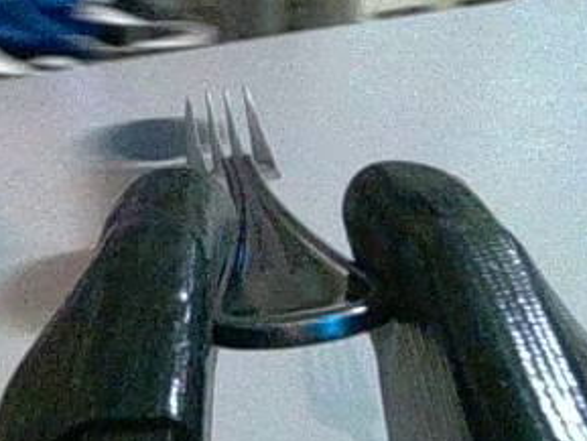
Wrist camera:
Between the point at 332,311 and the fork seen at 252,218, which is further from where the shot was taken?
the fork seen at 252,218
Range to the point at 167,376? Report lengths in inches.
~2.5 inches
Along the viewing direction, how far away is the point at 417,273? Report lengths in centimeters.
~8.0 centimeters
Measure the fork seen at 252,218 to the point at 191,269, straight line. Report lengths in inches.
~1.6 inches
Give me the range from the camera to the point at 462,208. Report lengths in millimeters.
~85 millimeters
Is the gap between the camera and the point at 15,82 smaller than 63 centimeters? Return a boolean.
false
